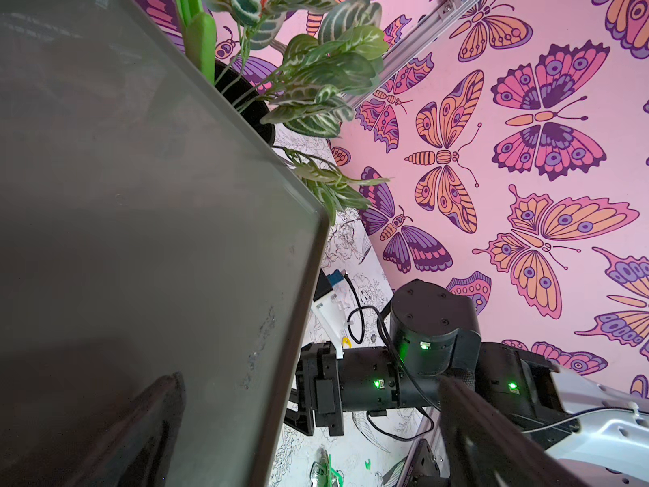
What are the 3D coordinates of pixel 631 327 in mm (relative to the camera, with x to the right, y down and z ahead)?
(555, 142, 525)

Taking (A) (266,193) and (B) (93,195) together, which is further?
(A) (266,193)

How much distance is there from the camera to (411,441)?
548 mm

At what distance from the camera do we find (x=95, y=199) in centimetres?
10.4

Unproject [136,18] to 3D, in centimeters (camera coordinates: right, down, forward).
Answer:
(-10.4, -11.6, 14.3)

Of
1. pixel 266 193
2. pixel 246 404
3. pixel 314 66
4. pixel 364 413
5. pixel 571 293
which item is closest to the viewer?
pixel 246 404

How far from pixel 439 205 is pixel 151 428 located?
678 mm

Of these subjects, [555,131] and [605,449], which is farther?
[555,131]

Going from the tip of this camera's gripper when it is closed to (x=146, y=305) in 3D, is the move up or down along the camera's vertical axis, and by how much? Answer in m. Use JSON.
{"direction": "up", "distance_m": 0.026}

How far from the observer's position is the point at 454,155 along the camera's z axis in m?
0.62

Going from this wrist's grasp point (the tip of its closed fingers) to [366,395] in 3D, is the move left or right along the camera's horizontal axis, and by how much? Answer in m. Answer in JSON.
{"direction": "right", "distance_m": 0.042}

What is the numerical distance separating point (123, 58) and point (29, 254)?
103 millimetres

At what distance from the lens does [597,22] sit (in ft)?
1.55

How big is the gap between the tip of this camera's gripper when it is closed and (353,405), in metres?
0.19

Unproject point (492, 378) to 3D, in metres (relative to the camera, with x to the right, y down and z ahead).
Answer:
(0.151, 0.114, 0.256)

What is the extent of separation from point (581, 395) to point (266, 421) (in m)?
0.28

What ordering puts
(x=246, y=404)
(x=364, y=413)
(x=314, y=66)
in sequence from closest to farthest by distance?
1. (x=246, y=404)
2. (x=314, y=66)
3. (x=364, y=413)

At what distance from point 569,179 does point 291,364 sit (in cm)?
63.3

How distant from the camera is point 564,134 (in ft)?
1.71

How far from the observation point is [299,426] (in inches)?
9.65

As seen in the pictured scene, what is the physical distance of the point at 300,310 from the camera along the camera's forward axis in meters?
0.17

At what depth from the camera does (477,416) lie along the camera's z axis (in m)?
0.08

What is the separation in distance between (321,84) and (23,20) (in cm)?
15.9

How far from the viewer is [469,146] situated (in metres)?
0.60

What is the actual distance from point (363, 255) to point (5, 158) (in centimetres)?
62.2

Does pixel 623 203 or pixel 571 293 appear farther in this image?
pixel 571 293

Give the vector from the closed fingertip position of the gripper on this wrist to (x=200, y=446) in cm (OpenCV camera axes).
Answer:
(-4.4, 2.5, 0.9)
